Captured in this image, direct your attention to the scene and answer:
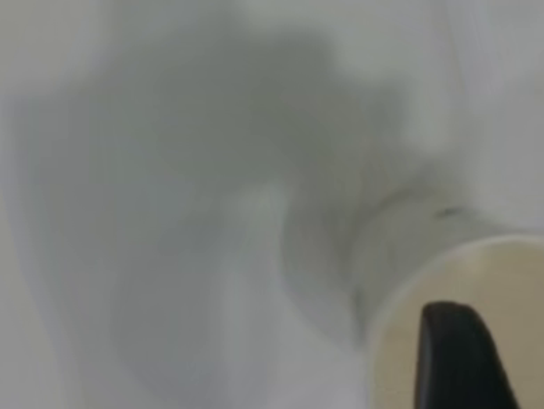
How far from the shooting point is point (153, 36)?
35.9cm

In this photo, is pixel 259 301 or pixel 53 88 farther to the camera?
pixel 259 301

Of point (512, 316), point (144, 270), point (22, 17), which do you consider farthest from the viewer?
point (144, 270)

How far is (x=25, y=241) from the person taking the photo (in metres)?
0.375

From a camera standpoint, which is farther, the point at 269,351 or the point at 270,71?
the point at 269,351

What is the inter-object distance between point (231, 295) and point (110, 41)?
12.5cm

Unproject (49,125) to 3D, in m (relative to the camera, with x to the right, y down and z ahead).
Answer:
(-0.095, -0.034, 0.364)

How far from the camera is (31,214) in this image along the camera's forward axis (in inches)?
14.68

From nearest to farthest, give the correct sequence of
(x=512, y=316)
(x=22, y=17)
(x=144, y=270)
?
(x=512, y=316) → (x=22, y=17) → (x=144, y=270)

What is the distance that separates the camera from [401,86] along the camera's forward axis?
37.3 centimetres

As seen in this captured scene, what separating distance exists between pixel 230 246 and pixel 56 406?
10.8 centimetres

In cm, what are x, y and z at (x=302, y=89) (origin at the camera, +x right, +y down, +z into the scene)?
(1.3, -5.0, 36.9)

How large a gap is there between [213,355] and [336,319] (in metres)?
0.059

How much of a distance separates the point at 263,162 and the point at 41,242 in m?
0.104

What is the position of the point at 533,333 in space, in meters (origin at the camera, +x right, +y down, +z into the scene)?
(0.090, 0.044, 0.296)

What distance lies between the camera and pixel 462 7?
1.202 ft

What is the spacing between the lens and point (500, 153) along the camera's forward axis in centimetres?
38.2

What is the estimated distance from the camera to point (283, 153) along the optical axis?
37.5 cm

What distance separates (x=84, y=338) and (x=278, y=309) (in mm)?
89

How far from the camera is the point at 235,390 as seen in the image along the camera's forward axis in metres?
0.400

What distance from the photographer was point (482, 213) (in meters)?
0.388

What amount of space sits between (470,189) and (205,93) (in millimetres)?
127
